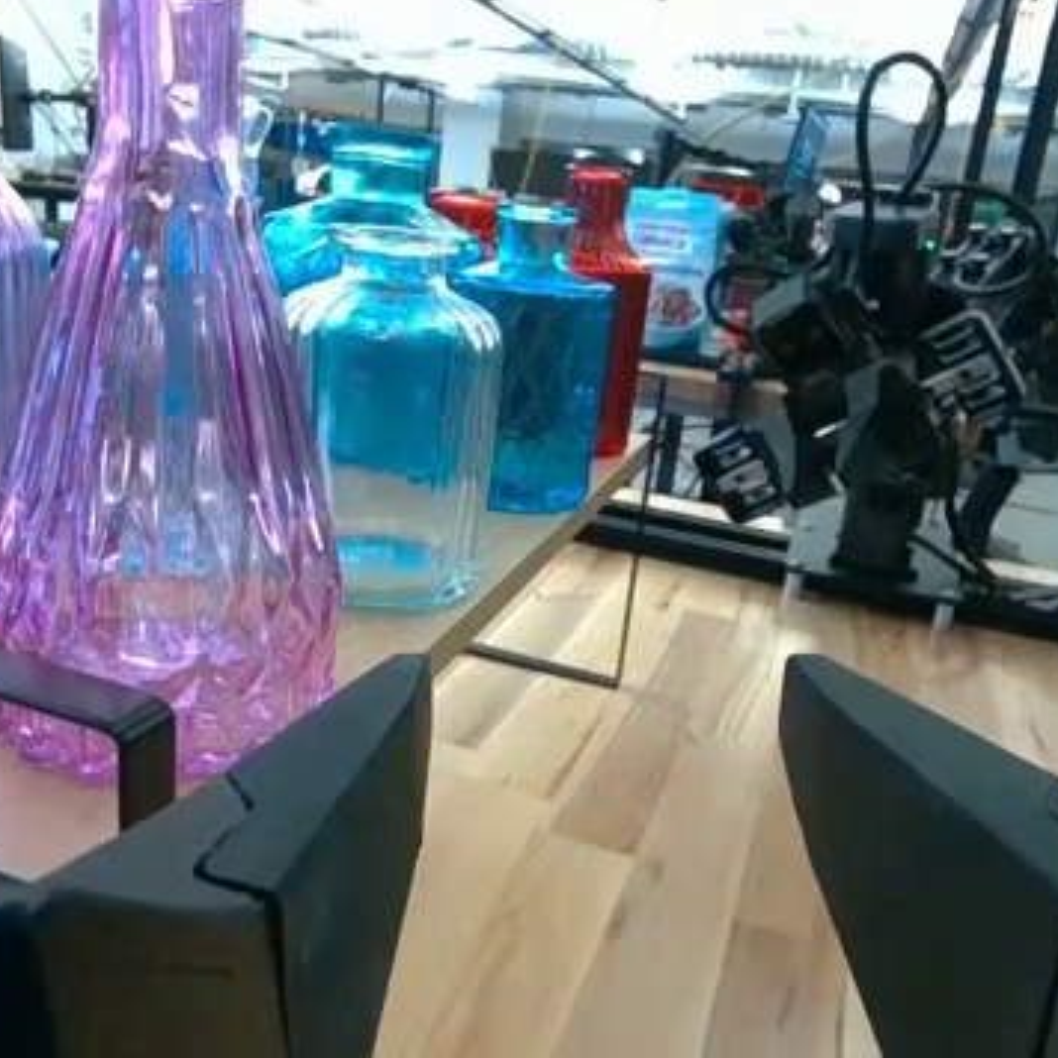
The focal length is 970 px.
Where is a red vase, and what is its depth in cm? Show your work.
Location: (607, 185)
Opposite edges: (597, 167), (630, 424)
Span in pixels = √((630 - 597)² + (424 - 167)²) = 259 px
Actual span ≈ 11.5 cm
Distance from the camera = focal length · actual span / span in pixels = 970 · 11.5 / 259 = 43.1 cm
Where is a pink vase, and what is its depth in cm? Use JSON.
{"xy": [158, 581], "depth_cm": 17.0}
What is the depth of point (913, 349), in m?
0.533
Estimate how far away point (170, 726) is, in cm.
13.6
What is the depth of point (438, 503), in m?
0.261
